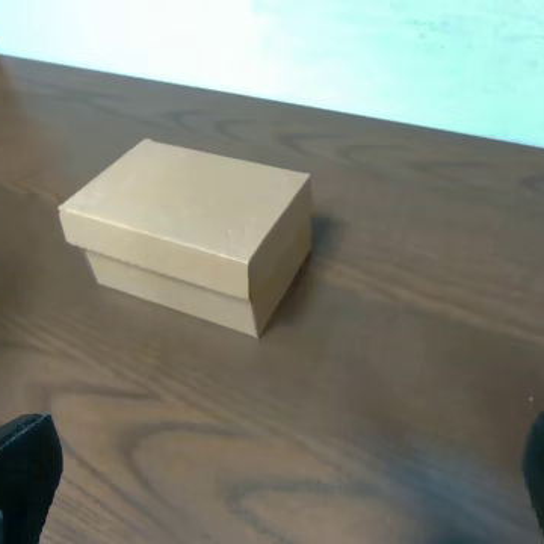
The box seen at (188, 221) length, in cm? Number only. 22.0
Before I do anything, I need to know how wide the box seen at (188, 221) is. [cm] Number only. 15.7
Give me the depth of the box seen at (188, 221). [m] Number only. 0.426
